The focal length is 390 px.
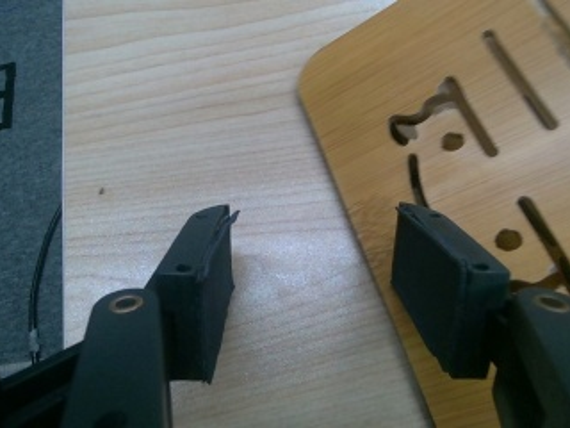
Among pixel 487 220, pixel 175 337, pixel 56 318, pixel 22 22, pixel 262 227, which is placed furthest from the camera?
pixel 22 22

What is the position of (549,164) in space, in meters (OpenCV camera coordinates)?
(0.075, -0.014, 0.110)

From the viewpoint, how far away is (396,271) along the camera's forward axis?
0.094m

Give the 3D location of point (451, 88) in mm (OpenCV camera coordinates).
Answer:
(47, -36, 111)

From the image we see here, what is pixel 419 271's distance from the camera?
81mm

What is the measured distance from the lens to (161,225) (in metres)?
0.120

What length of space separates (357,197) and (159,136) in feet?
0.232

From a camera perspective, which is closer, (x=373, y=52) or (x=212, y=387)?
(x=212, y=387)

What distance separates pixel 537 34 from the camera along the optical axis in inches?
4.71

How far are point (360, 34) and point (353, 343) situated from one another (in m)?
0.104

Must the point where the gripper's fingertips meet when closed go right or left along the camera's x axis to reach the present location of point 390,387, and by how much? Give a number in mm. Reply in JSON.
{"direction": "right", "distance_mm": 21}

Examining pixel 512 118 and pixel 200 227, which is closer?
pixel 200 227

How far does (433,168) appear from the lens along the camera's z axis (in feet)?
0.363

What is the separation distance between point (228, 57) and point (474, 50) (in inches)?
3.41

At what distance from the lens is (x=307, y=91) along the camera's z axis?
0.142 m

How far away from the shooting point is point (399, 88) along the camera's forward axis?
0.120m

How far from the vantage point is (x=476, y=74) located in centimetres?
10.8

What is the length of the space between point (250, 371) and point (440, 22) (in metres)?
0.114

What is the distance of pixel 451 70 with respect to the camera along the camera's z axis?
0.369 feet

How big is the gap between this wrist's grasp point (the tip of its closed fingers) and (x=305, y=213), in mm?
13

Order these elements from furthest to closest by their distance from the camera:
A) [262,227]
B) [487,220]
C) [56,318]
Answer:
[56,318] → [262,227] → [487,220]

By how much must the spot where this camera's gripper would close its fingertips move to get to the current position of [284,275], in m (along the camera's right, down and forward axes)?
(-0.008, 0.012, 0.003)

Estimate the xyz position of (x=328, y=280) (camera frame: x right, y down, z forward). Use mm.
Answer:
(13, 20, 116)

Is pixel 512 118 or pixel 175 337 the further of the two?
pixel 512 118

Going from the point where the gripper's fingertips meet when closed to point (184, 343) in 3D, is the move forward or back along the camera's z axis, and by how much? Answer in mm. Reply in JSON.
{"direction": "back", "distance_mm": 41}

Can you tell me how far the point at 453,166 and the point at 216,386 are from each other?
0.298 feet

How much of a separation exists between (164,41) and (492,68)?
0.385 feet
